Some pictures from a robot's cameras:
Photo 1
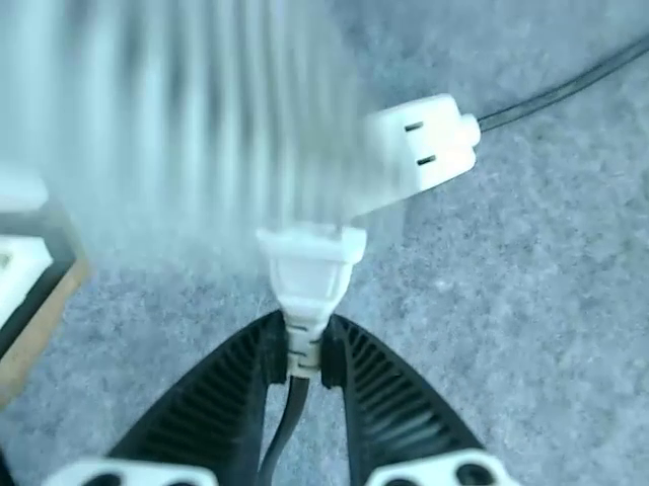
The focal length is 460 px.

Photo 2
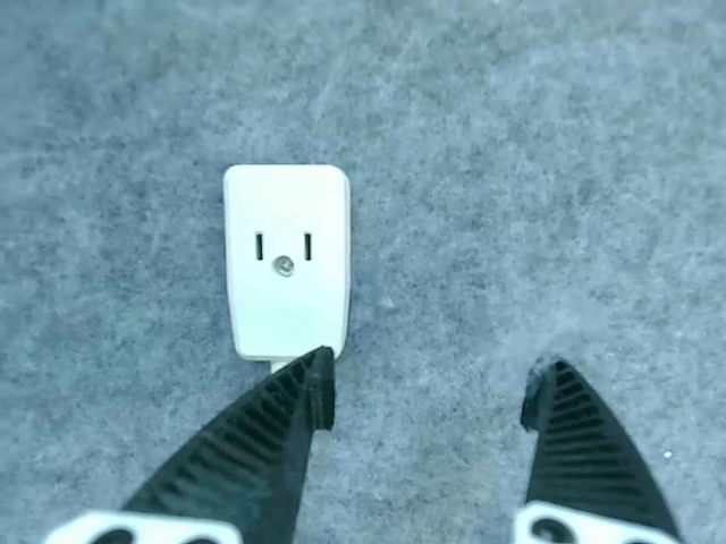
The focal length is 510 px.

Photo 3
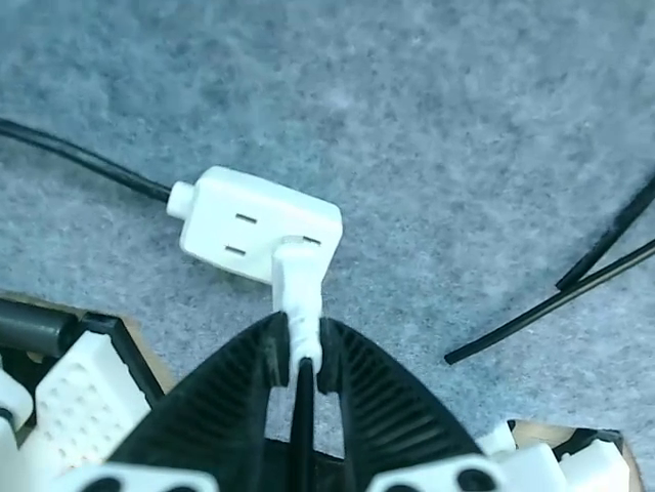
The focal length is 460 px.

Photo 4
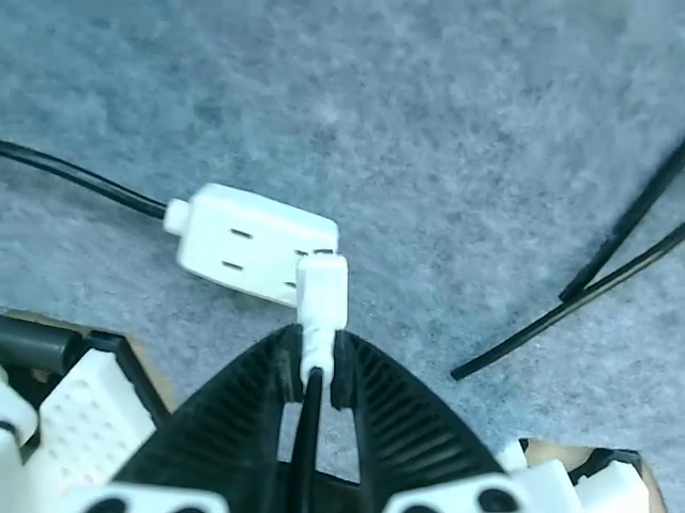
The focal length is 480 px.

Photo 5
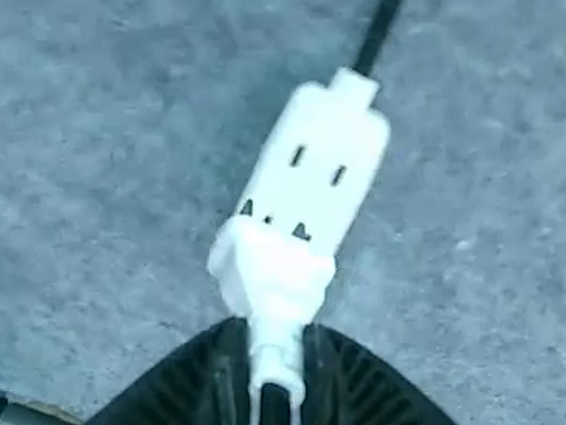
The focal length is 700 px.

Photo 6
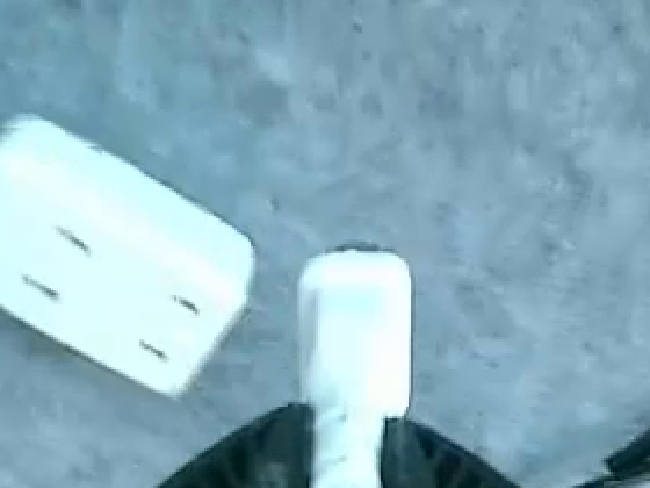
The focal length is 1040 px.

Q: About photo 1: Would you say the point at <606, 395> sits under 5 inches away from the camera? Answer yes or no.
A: no
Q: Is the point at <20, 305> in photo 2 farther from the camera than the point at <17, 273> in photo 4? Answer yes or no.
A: no
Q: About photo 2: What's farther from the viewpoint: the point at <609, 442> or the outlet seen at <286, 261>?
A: outlet seen at <286, 261>
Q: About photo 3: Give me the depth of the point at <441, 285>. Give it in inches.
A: 6.8
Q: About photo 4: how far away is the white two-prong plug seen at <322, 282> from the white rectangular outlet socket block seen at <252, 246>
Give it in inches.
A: 1.3
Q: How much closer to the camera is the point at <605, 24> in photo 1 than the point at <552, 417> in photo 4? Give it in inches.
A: 1.3
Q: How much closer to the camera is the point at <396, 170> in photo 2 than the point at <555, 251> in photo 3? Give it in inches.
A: 1.1
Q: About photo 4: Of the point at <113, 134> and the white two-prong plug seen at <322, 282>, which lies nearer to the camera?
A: white two-prong plug seen at <322, 282>
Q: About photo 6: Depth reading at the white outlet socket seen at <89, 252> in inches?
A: 7.3
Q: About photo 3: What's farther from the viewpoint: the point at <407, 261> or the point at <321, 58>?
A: point at <407, 261>
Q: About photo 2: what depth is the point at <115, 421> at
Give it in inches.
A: 5.9
